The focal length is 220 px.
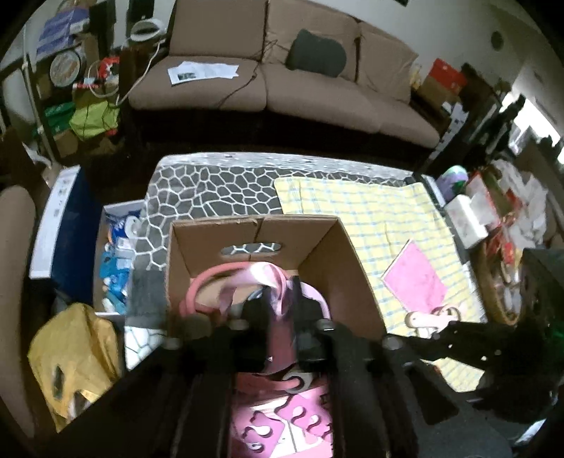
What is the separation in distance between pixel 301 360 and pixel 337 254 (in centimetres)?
18.6

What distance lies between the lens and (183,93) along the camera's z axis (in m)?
0.667

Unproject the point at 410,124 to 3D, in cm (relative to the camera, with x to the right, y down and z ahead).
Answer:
(79.1, -62.7, 104.5)

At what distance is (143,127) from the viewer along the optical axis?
0.765 metres

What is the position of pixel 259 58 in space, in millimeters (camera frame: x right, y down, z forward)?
(-121, -984, 982)

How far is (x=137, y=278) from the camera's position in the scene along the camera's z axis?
11.07 inches

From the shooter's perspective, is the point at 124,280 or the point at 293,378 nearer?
the point at 293,378

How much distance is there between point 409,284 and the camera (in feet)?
1.278

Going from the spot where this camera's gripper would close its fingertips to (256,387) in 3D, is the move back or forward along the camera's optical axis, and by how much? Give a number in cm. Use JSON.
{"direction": "forward", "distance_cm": 2.3}

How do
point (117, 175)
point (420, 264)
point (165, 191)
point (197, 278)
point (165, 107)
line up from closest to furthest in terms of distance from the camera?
point (197, 278), point (165, 191), point (420, 264), point (165, 107), point (117, 175)

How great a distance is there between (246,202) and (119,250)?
1.460ft

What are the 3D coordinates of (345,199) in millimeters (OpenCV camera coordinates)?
(148, -65, 481)

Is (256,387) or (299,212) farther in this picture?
(299,212)

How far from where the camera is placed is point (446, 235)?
0.511 m

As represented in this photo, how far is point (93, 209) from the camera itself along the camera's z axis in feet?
1.843

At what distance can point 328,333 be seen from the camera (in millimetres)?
82

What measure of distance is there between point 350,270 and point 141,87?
0.961 metres

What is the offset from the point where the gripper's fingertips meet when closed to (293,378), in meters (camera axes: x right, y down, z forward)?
(0.012, 0.110, 0.041)

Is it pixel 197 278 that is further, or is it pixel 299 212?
pixel 299 212

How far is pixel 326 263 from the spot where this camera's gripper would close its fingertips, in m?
0.154

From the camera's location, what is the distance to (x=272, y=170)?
18.68 inches

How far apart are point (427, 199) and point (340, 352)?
64.2 centimetres

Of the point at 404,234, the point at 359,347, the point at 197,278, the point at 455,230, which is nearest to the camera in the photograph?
the point at 359,347

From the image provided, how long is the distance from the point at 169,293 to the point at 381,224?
452mm

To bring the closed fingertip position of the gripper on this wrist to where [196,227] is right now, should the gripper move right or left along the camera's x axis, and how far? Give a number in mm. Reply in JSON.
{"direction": "left", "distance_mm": 81}

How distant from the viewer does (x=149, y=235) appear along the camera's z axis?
32.4 cm

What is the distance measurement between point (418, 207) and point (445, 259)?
0.570 feet
